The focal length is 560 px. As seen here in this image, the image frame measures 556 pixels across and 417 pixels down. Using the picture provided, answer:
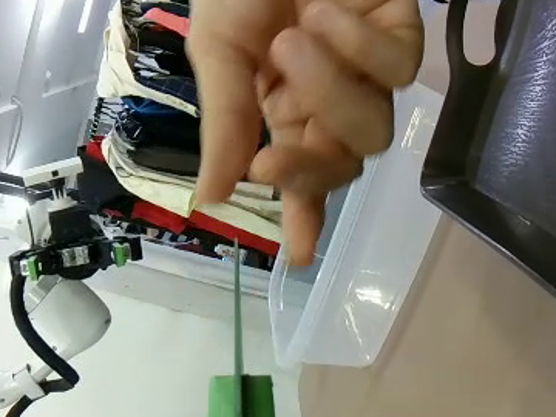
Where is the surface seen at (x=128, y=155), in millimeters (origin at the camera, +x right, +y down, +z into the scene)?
(-487, -180, 1785)

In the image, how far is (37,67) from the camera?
4178 millimetres

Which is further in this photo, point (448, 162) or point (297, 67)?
point (448, 162)

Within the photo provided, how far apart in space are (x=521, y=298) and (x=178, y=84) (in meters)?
1.458

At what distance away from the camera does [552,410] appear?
11.58 inches

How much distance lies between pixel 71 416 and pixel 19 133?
116.29 inches

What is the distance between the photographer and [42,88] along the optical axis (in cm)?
444.0

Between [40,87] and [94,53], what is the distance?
1.616 meters

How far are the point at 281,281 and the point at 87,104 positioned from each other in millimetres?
6001

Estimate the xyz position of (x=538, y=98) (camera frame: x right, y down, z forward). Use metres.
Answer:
(0.167, -0.073, 0.328)

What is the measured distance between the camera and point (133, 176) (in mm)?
1793

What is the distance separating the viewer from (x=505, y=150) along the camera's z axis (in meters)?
0.353

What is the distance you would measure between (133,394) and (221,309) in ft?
1.498

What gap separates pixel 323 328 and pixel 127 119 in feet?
4.694

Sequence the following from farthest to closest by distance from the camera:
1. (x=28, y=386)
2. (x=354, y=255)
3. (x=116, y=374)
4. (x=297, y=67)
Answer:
1. (x=116, y=374)
2. (x=28, y=386)
3. (x=354, y=255)
4. (x=297, y=67)

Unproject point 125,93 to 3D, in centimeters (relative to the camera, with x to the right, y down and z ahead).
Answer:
(-49.0, -38.1, 174.8)

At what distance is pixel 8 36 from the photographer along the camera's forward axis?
11.196 feet

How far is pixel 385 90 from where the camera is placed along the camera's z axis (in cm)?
20.8

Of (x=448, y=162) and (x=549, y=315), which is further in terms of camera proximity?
(x=448, y=162)

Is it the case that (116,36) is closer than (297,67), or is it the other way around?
(297,67)

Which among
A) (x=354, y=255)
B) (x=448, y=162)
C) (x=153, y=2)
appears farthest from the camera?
(x=153, y=2)

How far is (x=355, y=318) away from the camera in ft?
1.773

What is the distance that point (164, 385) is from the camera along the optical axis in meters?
1.870
